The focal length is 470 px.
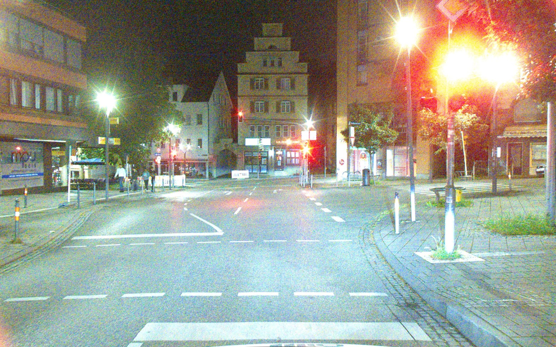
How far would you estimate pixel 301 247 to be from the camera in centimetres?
910

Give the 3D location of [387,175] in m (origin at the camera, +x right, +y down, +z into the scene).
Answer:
(8.97, 0.39, 40.06)

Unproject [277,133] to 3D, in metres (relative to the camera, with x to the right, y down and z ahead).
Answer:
(-0.70, -4.82, 63.45)

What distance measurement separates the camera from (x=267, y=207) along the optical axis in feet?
61.5

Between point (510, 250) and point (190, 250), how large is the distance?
5821mm

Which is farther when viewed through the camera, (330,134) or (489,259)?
(330,134)

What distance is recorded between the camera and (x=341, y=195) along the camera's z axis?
24.3 metres

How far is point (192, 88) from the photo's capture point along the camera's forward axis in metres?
64.4

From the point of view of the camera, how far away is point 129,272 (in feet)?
23.1

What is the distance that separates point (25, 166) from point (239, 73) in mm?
40661

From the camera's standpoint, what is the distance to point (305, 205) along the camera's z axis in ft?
63.9

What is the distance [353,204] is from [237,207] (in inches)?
189

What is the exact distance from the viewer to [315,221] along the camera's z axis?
13464mm

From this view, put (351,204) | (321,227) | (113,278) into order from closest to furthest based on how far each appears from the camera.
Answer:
1. (113,278)
2. (321,227)
3. (351,204)

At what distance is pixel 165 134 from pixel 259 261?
29092mm

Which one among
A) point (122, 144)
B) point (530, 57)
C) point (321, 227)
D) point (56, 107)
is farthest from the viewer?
point (122, 144)

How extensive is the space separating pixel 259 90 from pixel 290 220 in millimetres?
50764

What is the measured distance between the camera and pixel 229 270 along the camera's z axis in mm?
7204

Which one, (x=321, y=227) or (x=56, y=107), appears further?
(x=56, y=107)

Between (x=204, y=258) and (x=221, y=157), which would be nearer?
(x=204, y=258)

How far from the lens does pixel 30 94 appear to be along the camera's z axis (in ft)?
85.7

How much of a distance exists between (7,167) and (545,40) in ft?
83.8

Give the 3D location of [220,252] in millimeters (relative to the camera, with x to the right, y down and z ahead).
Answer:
(-1145, 1437, 8573)
